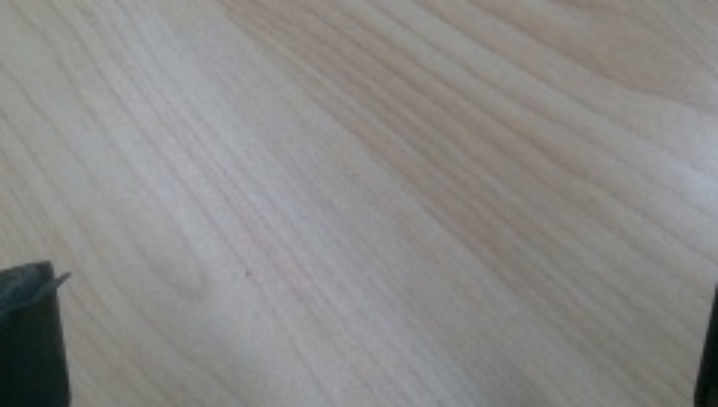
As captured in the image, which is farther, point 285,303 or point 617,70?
point 617,70

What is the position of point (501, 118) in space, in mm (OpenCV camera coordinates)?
(33, -19, 153)

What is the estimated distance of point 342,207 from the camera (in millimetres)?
135

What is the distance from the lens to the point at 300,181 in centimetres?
13.7

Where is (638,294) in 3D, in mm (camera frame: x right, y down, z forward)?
(58, 19, 136)

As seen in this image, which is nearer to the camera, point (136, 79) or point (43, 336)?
point (43, 336)

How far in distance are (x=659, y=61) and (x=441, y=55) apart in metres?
0.057

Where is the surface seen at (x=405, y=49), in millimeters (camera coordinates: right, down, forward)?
(11, -37, 159)

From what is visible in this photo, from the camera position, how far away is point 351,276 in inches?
5.03

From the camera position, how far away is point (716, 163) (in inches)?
6.16

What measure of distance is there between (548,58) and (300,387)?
10.2 centimetres

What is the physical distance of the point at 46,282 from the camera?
8.2 centimetres

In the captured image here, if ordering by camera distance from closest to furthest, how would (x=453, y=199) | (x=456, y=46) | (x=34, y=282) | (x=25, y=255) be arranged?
1. (x=34, y=282)
2. (x=25, y=255)
3. (x=453, y=199)
4. (x=456, y=46)

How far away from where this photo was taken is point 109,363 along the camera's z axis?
112 millimetres

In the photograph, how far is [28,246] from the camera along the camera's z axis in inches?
4.75

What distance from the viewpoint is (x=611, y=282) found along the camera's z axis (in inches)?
5.35

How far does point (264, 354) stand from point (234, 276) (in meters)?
0.017

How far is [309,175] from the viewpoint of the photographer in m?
0.138

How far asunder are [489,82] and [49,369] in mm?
116

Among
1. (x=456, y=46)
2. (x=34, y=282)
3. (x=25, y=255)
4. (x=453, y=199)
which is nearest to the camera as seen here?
(x=34, y=282)

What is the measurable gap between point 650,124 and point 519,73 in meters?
0.033

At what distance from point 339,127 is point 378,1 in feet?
0.133

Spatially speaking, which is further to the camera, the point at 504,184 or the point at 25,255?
the point at 504,184
